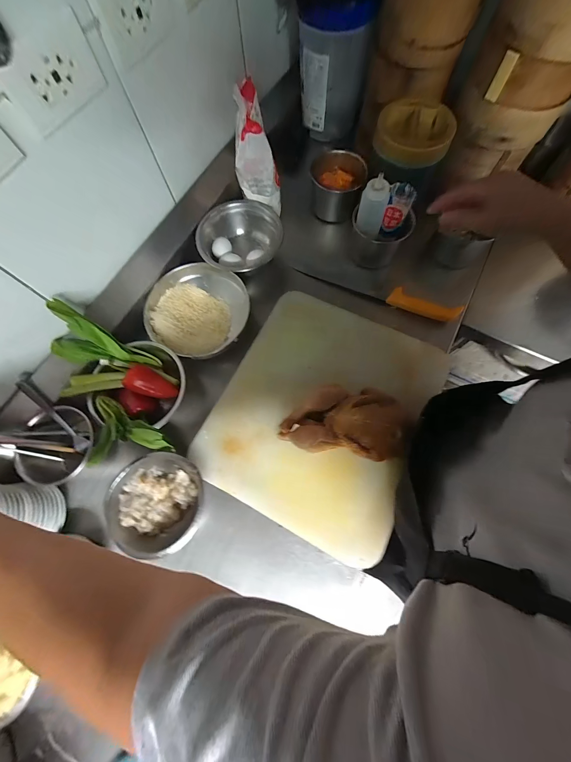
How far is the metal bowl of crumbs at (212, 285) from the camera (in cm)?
56.7
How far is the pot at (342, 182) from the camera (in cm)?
63.7
